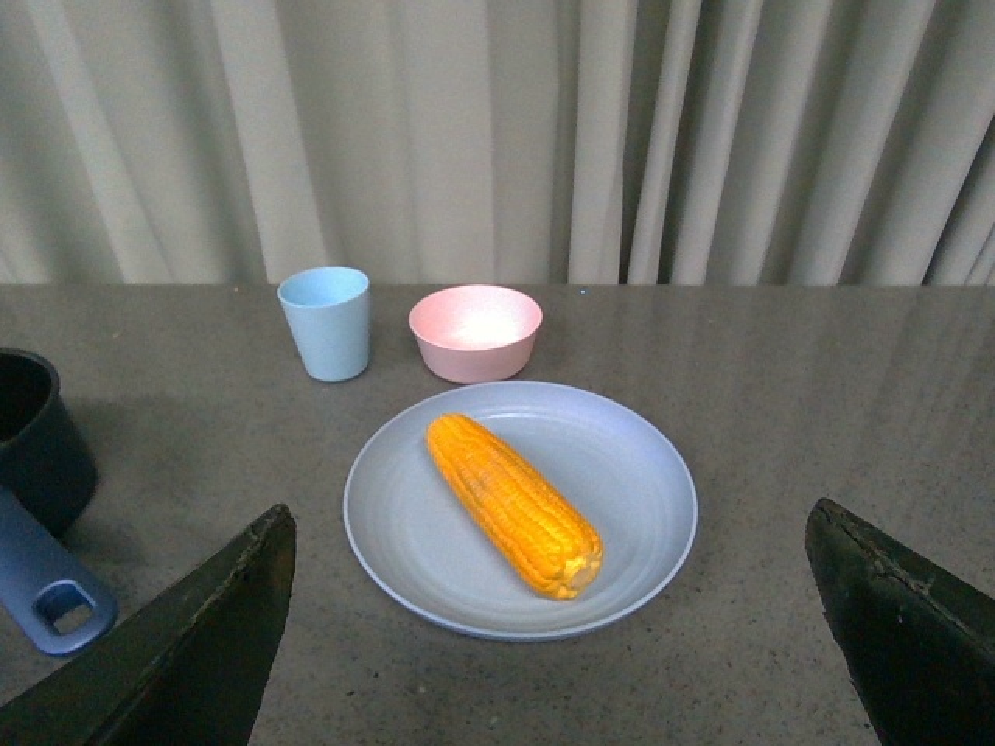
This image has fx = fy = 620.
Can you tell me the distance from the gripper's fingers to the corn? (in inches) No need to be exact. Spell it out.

ten inches

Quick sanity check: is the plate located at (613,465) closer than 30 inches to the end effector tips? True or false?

true

